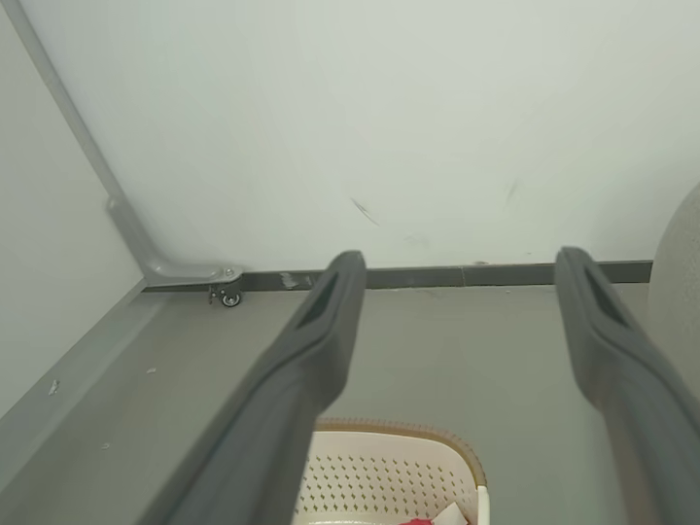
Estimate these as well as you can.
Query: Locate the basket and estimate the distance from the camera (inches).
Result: (x=396, y=481), 22.1 in
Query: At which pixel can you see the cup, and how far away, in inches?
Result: I can't tell, because I don't see any cup.
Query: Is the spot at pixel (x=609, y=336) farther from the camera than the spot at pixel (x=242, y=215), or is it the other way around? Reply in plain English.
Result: Comparing the spot at pixel (x=609, y=336) with the spot at pixel (x=242, y=215), the object at greater depth is the spot at pixel (x=242, y=215).
